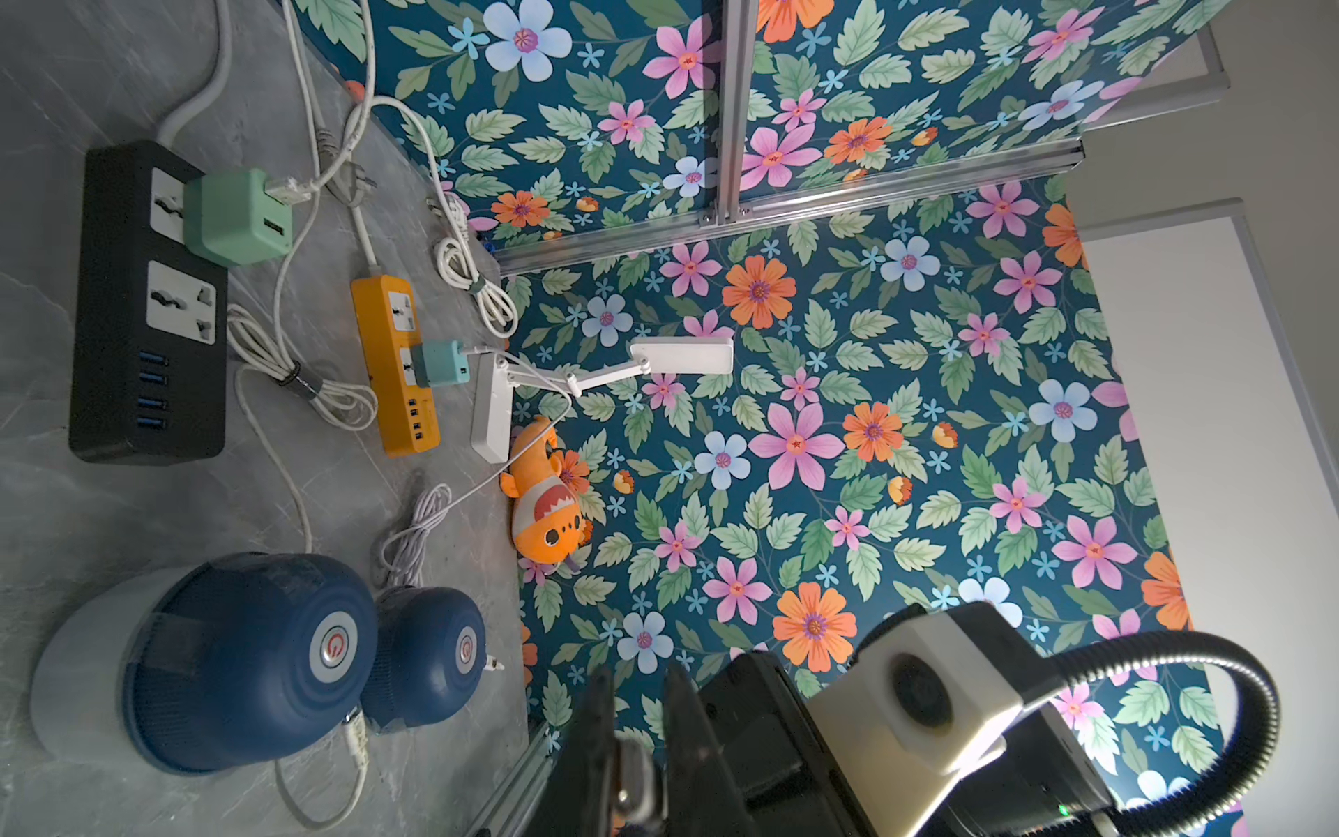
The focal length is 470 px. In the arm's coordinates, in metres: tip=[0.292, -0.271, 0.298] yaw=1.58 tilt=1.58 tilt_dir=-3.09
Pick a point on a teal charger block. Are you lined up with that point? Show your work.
Teal charger block: pixel (239, 224)
Where the gripper would land if lowered vertically: left of the picture
Error right in the picture ~ -0.113 m, after correcting for the viewing angle (in raw pixels, the point is right of the landing spot)
Error up in the picture ~ 0.207 m
Picture right, in the arm's axes = (cos(yaw), sin(yaw)) = (cos(1.58), sin(1.58)) = (-0.009, 1.000)
Picture up, in the arm's axes = (-sin(yaw), cos(yaw)) = (-1.000, -0.009)
Move = error right * picture right + error up * picture up = -0.113 * (-0.009, 1.000) + 0.207 * (-1.000, -0.009) = (-0.206, -0.115) m
Goal = tip + move = (0.292, -0.271) + (-0.206, -0.115) = (0.086, -0.386) m
Distance to move = sqrt((-0.206)**2 + (-0.115)**2) = 0.236 m
Lined up (within 0.02 m)? 0.236 >= 0.02, so no
